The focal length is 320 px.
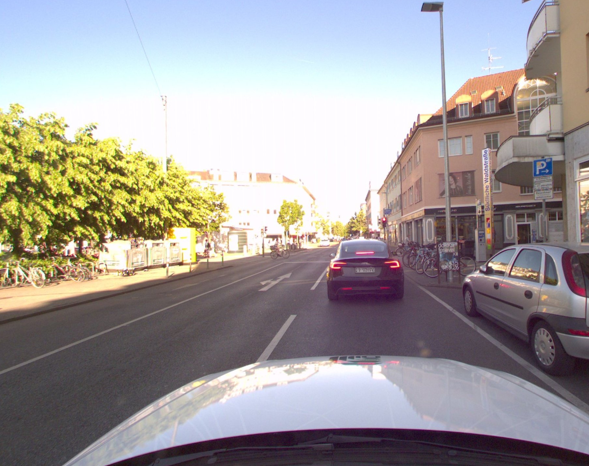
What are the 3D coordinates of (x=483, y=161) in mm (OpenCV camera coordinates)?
(10943, -4110, 16651)

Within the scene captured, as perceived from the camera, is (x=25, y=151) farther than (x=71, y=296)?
Yes

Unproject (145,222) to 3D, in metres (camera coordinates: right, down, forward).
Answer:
(-8.10, -0.58, 19.71)

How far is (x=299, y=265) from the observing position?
18.3 meters

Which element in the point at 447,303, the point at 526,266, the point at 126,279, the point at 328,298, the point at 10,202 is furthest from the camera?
the point at 126,279

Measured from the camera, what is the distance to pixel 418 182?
2899 centimetres

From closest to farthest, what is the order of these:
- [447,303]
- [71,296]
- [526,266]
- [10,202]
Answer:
[526,266] < [447,303] < [71,296] < [10,202]

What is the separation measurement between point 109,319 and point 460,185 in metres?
26.1

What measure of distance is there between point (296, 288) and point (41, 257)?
12805mm

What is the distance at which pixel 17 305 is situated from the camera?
9.93m

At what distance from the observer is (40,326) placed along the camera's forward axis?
290 inches

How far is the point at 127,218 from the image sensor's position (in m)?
19.0

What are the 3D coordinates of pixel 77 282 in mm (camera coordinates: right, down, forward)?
(-8594, 2003, 14723)

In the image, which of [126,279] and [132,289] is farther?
[126,279]

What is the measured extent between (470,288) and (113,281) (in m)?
14.2

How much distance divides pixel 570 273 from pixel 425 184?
26.0 m

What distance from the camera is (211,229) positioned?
123 ft

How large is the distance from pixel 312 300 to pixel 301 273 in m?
6.28

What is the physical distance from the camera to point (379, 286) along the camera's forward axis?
678 cm

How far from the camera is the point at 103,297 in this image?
11.1 metres

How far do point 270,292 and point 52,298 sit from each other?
6.66 m

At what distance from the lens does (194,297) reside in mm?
9361
